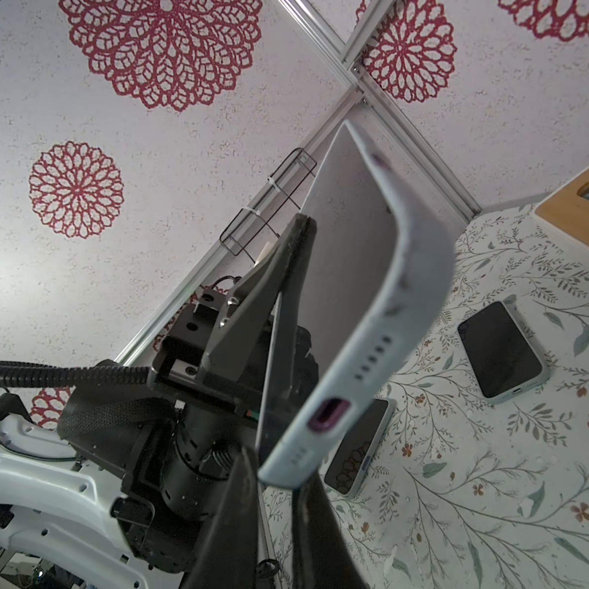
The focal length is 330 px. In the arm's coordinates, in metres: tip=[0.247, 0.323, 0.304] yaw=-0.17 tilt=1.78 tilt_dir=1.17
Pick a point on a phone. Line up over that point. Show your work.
Phone: at (507, 364)
Going straight down, the gripper lands: below the picture
Error right in the picture ≈ 0.132 m
Error up in the picture ≈ 0.297 m
Picture right, in the arm's axes = (cos(yaw), sin(yaw)) = (cos(-0.17), sin(-0.17)) = (0.986, -0.169)
Picture up, in the arm's axes = (-sin(yaw), cos(yaw)) = (0.169, 0.986)
Move = error right * picture right + error up * picture up = 0.132 * (0.986, -0.169) + 0.297 * (0.169, 0.986) = (0.180, 0.271) m
Target = tip + move = (0.247, 0.323) + (0.180, 0.271) = (0.427, 0.594) m
Distance to move = sqrt(0.180^2 + 0.271^2) = 0.325 m
Lined up before the move (within 0.02 m)? 0.325 >= 0.02, so no
